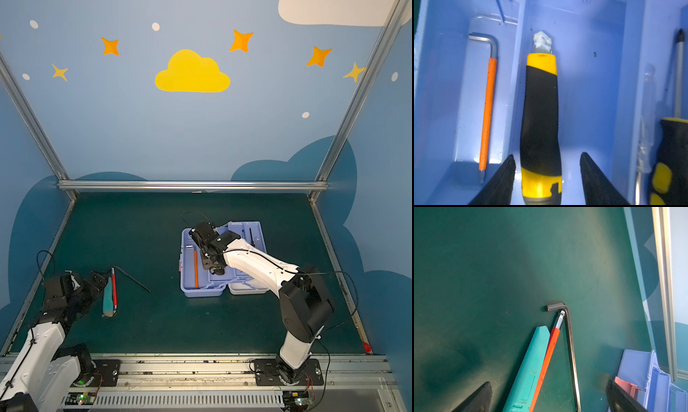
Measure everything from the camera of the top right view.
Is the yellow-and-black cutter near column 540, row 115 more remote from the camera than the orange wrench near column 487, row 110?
No.
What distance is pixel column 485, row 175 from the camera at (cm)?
17.8
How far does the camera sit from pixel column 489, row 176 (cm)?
17.9
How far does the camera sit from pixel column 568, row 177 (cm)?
12.7
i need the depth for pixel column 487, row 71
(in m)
0.173
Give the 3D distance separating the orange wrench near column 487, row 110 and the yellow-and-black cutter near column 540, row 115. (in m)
0.109
